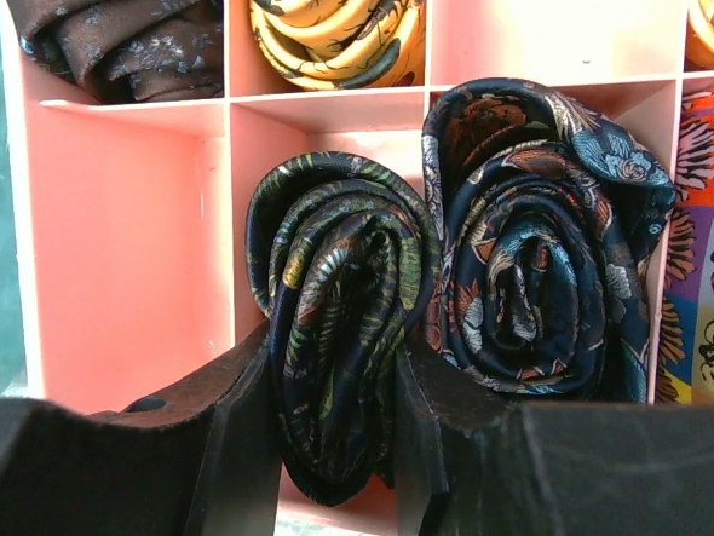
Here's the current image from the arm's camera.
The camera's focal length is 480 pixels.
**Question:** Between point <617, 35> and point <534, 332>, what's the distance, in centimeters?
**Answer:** 10.8

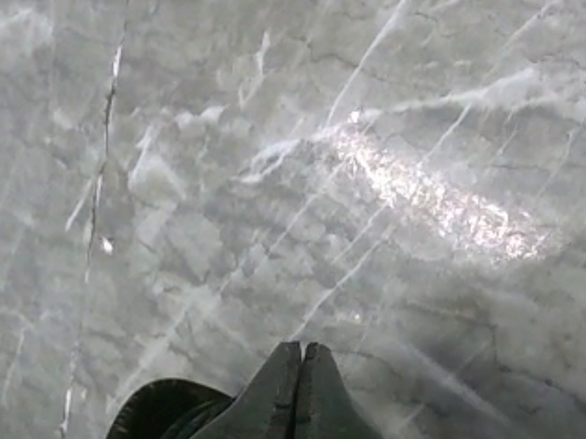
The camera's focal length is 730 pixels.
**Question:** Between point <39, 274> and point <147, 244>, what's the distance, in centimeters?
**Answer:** 6.7

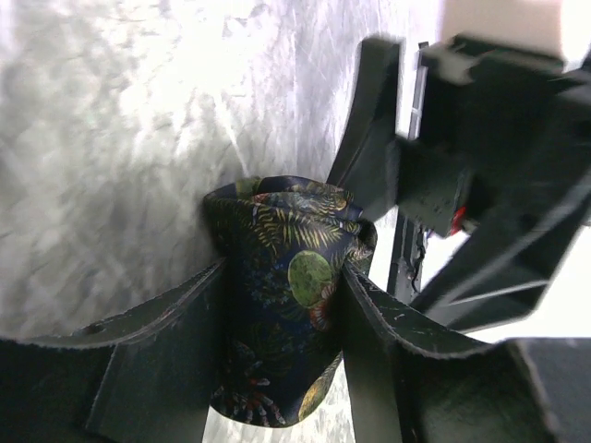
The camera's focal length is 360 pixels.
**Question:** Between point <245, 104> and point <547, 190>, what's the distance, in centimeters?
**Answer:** 12.4

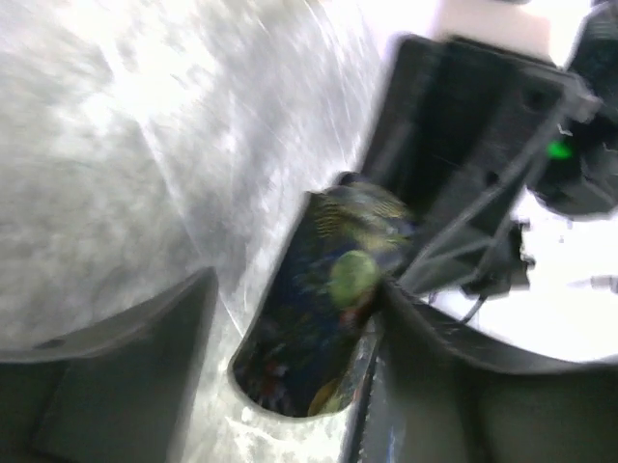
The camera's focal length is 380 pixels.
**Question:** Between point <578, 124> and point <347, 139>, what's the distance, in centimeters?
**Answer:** 22.3

